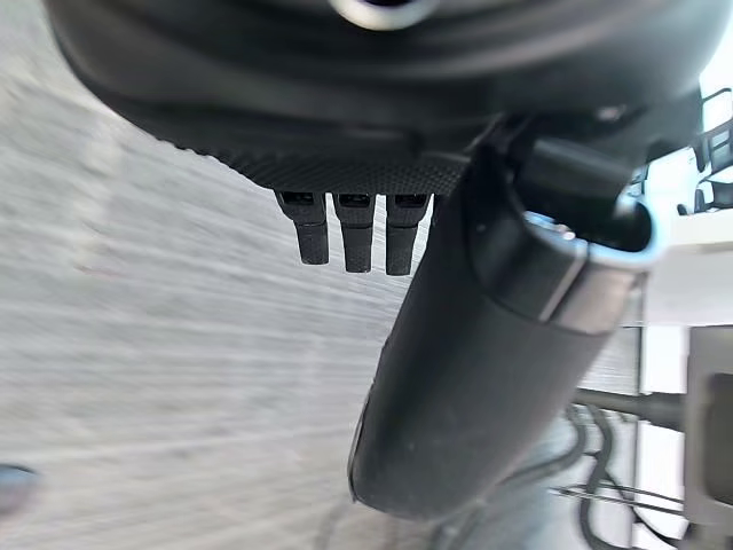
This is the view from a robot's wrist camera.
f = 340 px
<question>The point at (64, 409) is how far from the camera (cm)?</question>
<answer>45.0</answer>
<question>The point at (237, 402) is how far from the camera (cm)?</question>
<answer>61.2</answer>
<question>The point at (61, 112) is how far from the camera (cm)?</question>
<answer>45.2</answer>
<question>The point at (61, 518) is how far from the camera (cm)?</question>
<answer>44.1</answer>
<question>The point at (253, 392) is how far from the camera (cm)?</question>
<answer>63.4</answer>
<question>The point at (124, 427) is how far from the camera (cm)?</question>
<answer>49.5</answer>
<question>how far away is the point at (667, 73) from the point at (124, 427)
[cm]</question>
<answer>65.6</answer>
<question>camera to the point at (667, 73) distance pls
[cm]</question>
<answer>4.2</answer>
